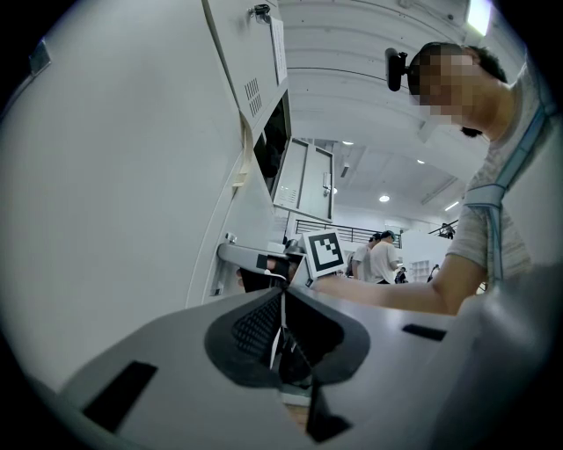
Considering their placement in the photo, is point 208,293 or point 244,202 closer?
point 208,293

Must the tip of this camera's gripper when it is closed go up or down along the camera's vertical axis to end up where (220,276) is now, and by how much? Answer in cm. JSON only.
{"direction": "down", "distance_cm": 3.1}

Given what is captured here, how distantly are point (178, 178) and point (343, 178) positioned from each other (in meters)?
5.515

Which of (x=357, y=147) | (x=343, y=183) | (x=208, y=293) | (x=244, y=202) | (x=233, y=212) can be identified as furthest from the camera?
(x=343, y=183)

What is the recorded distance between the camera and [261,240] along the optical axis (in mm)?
402

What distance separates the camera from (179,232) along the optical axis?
0.118m

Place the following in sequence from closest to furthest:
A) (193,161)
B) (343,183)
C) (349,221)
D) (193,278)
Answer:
(193,161), (193,278), (343,183), (349,221)

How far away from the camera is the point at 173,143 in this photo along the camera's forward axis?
0.294 feet

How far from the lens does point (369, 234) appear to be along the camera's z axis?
17.936ft

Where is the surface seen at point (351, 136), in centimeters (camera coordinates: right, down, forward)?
(77.0, -100.7, 123.3)

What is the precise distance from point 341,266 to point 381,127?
180.0cm

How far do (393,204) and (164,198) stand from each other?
7142 millimetres

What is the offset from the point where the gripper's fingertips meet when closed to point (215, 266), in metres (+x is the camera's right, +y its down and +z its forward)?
(-0.111, 0.009, 0.076)

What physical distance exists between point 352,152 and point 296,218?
3.446 m

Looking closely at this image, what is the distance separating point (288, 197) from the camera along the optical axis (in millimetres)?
518

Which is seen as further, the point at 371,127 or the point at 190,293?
the point at 371,127

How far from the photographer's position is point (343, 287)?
0.632 feet

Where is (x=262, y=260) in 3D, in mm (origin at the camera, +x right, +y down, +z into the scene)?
(-28, 48, 178)

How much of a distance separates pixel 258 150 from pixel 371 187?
5.687 meters

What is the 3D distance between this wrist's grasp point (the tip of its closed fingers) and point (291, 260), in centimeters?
7.8

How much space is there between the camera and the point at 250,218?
11.72 inches

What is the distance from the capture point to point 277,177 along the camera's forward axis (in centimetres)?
52.8

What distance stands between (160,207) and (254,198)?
22.4 cm

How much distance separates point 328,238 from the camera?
19.8 centimetres

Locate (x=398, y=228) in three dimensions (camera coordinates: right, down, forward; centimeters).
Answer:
(555.0, 14.4, 523.9)

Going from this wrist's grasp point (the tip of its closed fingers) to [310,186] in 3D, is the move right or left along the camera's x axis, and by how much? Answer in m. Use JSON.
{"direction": "right", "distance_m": 0.115}
